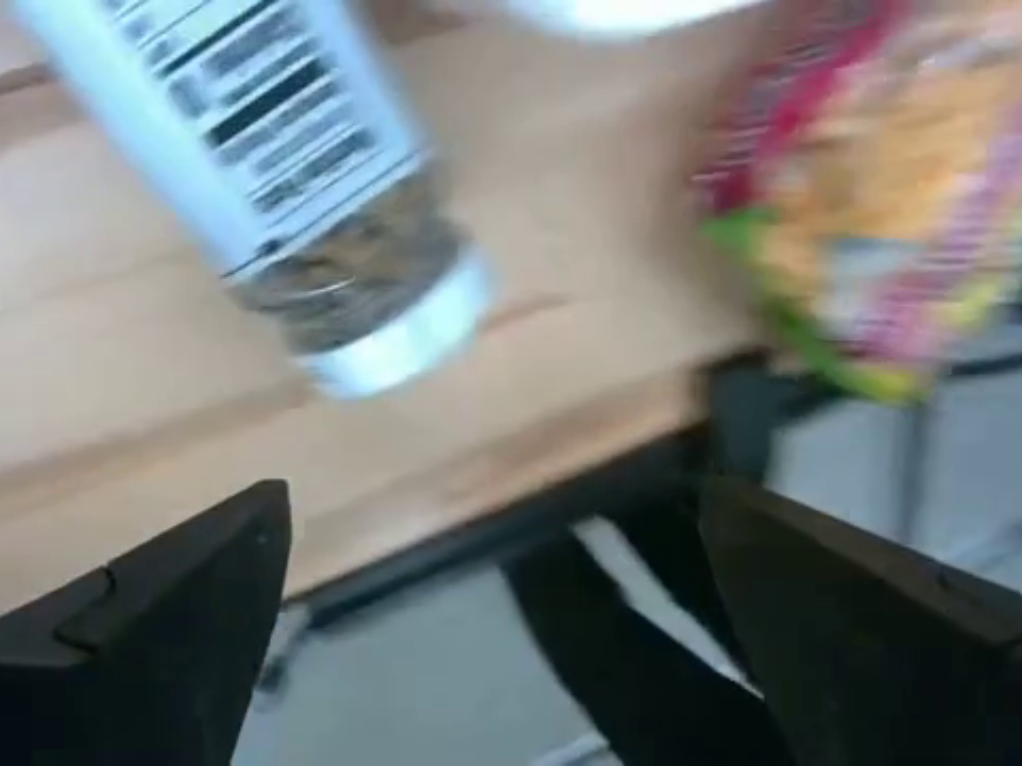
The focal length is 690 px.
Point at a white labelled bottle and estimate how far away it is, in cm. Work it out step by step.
Location: (271, 173)
Endpoints: (181, 217), (379, 60)
Apparent size = √((379 − 181)² + (217 − 60)²) = 253 px
True size ≈ 4.1 cm
Distance from the camera = focal length × true size / apparent size = 690 × 4.1 / 253 = 11.2 cm
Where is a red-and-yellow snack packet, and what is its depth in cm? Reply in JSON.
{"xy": [912, 192], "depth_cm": 15.3}
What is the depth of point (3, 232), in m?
0.138
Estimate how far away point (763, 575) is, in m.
0.090
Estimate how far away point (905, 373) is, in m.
0.194
